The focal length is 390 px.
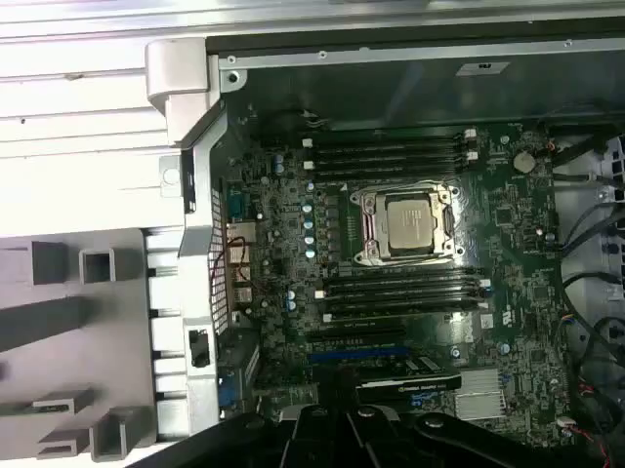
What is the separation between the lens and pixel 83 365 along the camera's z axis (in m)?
0.359

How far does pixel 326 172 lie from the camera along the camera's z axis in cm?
35.7

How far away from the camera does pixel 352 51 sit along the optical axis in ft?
0.694

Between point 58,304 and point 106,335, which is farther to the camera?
point 106,335

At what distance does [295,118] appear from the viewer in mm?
323

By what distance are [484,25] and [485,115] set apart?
0.136 meters

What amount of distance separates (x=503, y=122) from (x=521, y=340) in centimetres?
20.8

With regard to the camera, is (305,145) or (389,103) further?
(305,145)

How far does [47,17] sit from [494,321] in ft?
1.721

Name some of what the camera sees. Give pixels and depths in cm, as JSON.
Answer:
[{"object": "black card", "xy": [409, 385], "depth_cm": 28.4}, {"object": "white end clips", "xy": [472, 154], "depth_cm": 34.4}, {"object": "side wall", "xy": [211, 195], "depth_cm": 22.2}]

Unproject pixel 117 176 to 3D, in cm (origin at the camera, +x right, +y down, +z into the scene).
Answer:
(-19.0, -6.0, 37.4)

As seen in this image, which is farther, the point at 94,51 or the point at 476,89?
the point at 94,51

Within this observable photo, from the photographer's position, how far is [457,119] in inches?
13.96

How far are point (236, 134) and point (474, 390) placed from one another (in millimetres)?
300

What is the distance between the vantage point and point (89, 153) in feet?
1.230

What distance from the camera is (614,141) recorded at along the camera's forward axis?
0.359 m

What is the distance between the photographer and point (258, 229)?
0.354 metres

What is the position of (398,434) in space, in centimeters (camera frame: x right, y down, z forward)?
(2.4, 5.3, 10.5)
